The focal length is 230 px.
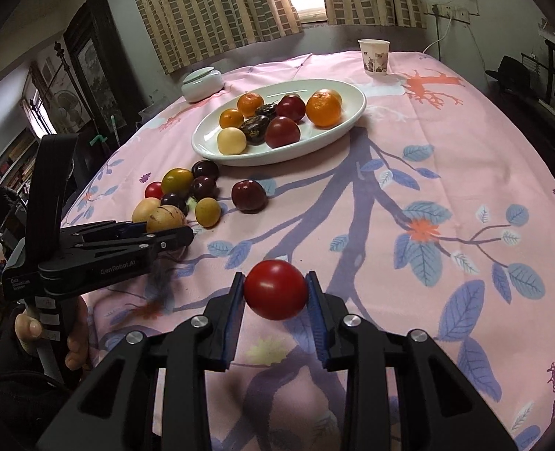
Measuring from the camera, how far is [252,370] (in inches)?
4.21

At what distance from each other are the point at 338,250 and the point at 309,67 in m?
0.578

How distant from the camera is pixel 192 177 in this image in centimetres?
25.2

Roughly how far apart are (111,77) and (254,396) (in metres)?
1.926

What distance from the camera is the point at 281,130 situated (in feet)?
0.749

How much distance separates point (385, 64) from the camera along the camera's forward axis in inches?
14.32

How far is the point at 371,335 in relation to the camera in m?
0.065

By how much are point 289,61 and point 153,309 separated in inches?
30.85

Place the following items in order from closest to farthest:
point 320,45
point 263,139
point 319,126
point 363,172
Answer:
point 363,172
point 319,126
point 263,139
point 320,45

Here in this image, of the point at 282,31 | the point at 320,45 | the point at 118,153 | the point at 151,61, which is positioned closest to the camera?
the point at 118,153

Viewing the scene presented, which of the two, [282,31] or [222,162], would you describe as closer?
[222,162]

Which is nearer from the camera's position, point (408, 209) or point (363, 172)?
point (408, 209)

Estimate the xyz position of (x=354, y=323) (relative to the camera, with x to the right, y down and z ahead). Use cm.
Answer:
(2.8, 3.5, 7.3)

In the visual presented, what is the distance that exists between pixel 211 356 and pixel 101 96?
81.28 inches

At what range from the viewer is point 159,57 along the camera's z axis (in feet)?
3.314

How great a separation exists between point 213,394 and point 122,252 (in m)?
0.102

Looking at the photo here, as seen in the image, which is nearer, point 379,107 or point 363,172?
point 363,172

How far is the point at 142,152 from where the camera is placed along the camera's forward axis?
1.404ft

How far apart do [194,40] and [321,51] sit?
0.748 m

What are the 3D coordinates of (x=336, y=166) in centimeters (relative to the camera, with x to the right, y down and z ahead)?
(6.2, -6.1, 22.4)

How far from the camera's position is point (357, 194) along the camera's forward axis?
19.1 centimetres

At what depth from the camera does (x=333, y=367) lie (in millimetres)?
63

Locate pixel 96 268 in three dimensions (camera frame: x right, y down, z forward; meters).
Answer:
(-0.111, 0.027, 0.104)
